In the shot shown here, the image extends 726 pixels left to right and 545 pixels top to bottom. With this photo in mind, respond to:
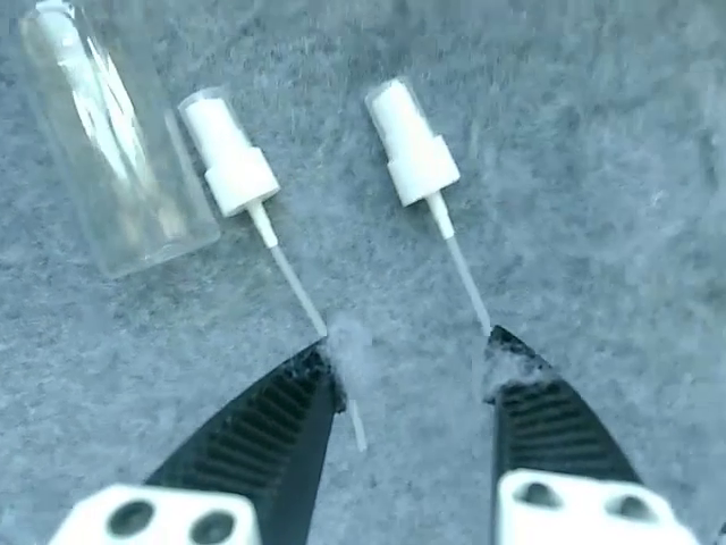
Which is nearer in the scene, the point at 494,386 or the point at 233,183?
the point at 494,386

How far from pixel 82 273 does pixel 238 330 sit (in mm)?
64

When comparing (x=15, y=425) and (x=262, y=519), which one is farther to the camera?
(x=15, y=425)

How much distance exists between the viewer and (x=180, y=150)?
19.5 centimetres

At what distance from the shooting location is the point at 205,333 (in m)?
0.206

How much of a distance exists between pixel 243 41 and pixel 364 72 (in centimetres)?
4.6

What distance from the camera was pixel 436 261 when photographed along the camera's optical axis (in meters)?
0.205

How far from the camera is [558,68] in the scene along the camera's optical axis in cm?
19.5

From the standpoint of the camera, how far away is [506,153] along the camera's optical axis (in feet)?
0.653

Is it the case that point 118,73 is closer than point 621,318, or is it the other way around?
point 118,73

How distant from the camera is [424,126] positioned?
0.601 feet

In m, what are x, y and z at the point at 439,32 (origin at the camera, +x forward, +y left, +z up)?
(0.191, -0.029, 0.089)

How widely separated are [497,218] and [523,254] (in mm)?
18

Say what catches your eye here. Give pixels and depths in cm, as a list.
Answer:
- empty bottle (108, 148): 19.5 cm

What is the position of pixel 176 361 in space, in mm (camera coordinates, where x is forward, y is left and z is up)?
(207, 75, -36)

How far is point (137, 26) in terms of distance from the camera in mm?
187

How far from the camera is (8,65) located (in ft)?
0.617

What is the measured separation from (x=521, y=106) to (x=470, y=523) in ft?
0.571
